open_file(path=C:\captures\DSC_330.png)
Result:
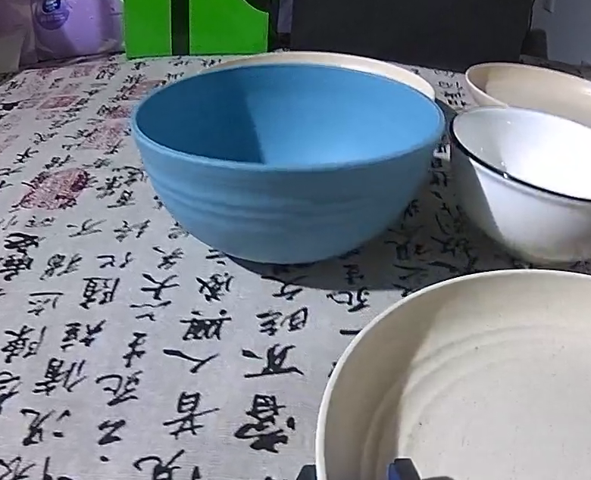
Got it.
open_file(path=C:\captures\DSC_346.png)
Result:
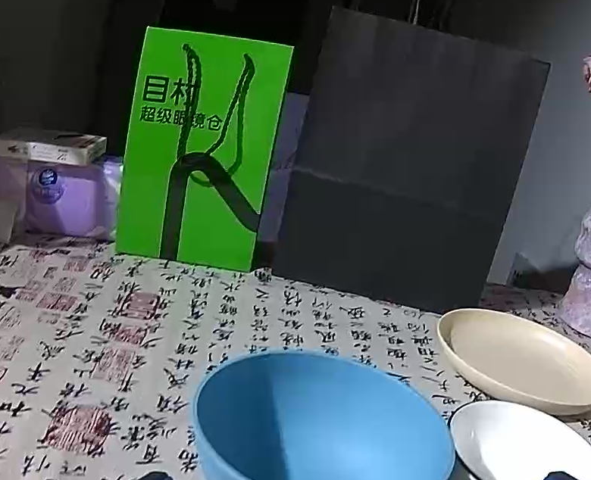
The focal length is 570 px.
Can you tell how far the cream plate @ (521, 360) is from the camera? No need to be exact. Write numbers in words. Sixty-one centimetres.
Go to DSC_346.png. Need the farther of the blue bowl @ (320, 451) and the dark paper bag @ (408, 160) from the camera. The dark paper bag.
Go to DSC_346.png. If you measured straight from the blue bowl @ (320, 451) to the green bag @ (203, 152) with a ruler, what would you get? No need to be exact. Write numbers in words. Forty-one centimetres.
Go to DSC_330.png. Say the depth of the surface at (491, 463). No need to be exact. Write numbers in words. Eighteen centimetres.
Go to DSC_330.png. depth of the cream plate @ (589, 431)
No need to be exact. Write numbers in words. Eighteen centimetres.
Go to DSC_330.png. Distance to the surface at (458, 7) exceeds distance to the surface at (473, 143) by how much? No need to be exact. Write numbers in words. Twenty-six centimetres.
